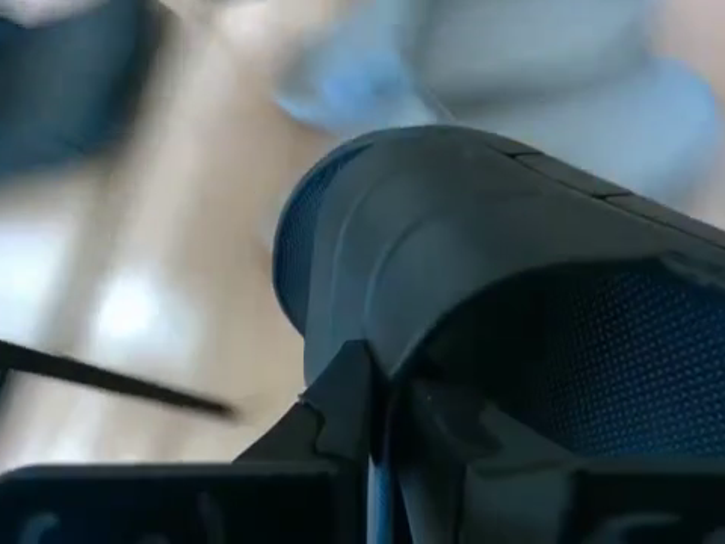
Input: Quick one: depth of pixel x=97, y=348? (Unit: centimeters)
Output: 39.8 centimeters.
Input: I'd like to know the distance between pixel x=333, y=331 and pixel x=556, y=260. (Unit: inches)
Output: 2.2 inches.
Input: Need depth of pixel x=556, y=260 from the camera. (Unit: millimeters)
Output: 91 millimeters.
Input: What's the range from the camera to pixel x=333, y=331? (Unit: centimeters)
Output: 12.4 centimeters.
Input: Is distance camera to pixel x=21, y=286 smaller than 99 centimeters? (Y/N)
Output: Y.
